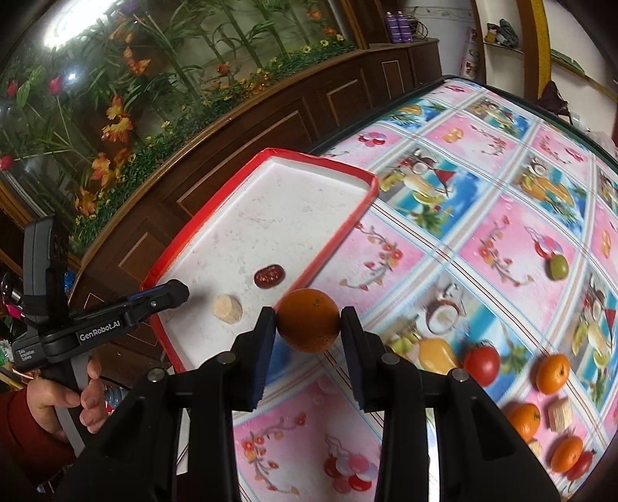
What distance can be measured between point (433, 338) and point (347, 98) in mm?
1276

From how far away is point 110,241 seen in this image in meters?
0.76

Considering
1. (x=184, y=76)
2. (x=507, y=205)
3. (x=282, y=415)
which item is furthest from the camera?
(x=184, y=76)

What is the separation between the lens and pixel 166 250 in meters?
0.30

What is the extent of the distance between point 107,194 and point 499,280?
1.15 m

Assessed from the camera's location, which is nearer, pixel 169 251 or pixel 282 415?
pixel 282 415

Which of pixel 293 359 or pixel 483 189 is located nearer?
pixel 293 359

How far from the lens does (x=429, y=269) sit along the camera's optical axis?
206mm

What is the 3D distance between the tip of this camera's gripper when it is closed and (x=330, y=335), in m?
0.02

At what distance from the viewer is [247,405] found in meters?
0.06

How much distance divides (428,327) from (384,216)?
134 mm

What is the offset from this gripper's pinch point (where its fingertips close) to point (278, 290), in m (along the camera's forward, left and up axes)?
(0.114, 0.030, 0.000)

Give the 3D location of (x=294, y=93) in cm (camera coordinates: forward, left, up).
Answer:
(89.6, 5.5, 72.8)

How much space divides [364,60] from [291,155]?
115.5cm

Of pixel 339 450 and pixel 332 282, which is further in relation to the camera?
pixel 332 282

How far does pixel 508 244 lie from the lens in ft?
0.60

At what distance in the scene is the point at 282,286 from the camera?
9.60 inches

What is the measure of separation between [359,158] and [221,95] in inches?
32.37

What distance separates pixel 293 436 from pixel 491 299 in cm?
21.4

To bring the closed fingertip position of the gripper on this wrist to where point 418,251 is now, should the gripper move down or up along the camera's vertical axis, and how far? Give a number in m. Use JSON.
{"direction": "up", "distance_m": 0.040}

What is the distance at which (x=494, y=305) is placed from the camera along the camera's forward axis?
0.16m

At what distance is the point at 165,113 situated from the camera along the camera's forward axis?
0.72 meters

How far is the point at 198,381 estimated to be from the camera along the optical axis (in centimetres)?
6.1

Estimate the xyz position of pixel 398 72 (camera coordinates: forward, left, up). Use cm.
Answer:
(100.5, -53.6, 106.0)

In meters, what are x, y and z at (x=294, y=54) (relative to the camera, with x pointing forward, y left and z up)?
(0.834, 0.058, 0.954)

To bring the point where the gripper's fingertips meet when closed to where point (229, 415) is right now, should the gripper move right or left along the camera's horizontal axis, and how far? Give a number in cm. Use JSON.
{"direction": "left", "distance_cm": 2.3}

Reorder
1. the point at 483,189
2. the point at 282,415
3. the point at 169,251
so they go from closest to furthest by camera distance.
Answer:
the point at 282,415
the point at 483,189
the point at 169,251
